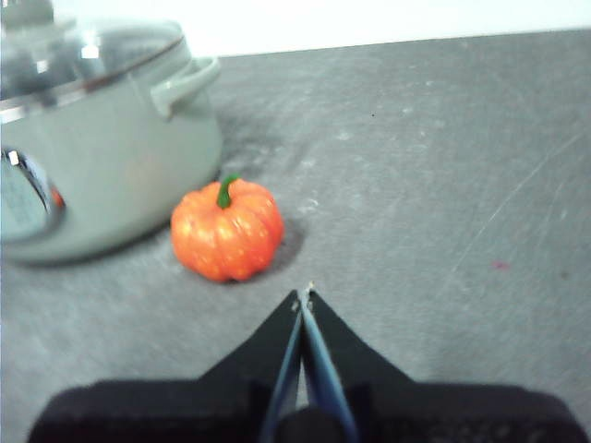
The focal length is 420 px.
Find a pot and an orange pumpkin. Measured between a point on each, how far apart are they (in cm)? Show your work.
Pot: at (112, 134), depth ≈ 30.3 cm
Orange pumpkin: at (226, 225), depth ≈ 28.5 cm
Offset in the image plane ≈ 10.9 cm
Depth offset = 30.3 - 28.5 = 1.8 cm
Straight-line distance = sqrt(offset in the image plane^2 + depth offset^2) = sqrt(10.9^2 + 1.8^2) = 11.0 cm
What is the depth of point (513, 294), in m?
0.259
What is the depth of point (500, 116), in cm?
44.2
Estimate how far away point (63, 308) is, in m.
0.320
